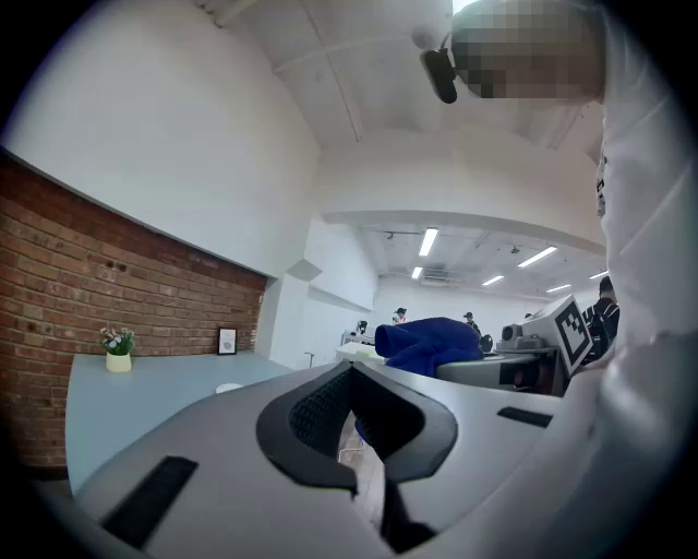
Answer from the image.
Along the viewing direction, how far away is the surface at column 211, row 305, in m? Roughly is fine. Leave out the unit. 0.85
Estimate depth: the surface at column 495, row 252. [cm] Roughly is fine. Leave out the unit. 284
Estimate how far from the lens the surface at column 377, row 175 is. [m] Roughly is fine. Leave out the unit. 1.45
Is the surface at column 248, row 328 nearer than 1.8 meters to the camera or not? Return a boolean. True
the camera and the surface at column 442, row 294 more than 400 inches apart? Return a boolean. False
